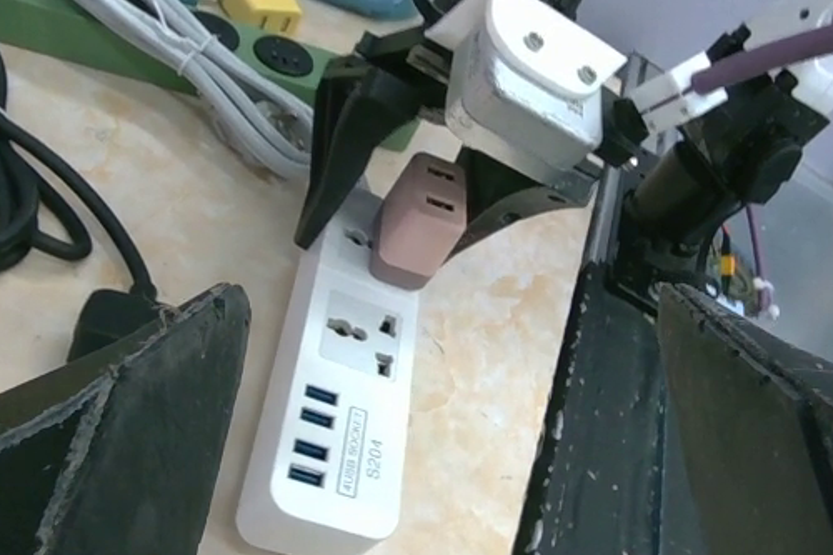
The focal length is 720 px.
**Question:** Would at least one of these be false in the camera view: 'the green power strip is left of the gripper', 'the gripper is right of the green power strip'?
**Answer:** no

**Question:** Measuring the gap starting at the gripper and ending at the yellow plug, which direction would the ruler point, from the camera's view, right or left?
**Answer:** left

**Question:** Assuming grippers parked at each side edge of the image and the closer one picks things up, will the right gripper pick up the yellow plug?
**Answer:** no

